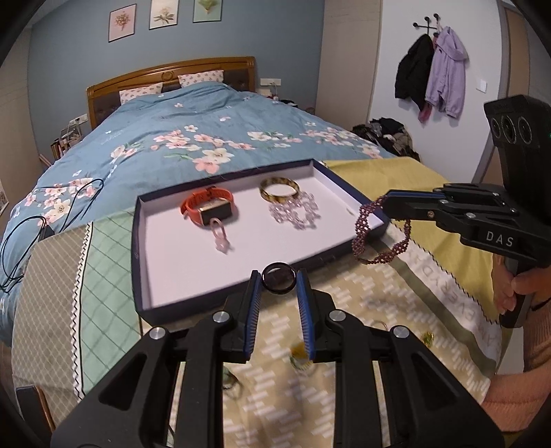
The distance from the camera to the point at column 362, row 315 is 0.18 m.
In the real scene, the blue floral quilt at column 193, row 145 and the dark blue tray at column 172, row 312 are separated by 0.58 m, point to point.
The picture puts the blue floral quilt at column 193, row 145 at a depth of 0.61 m.
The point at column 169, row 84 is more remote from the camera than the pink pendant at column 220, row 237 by 1.25 m.
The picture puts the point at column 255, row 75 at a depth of 1.91 m.
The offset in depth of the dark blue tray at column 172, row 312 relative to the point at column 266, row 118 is -0.91 m.
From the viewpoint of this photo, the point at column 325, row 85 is 2.13 m away.
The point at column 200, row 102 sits 1.35 m from the camera.
